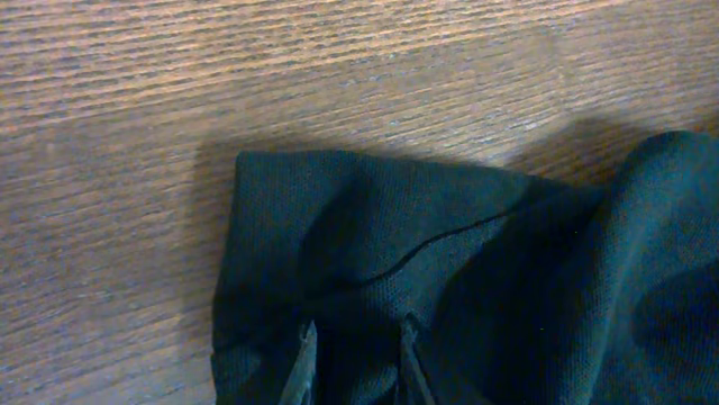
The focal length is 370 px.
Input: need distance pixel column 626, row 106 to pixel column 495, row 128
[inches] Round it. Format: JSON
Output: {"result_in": 2}
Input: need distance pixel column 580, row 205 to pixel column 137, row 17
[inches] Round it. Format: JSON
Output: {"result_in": 5}
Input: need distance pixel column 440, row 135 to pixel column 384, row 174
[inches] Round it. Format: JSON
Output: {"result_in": 1}
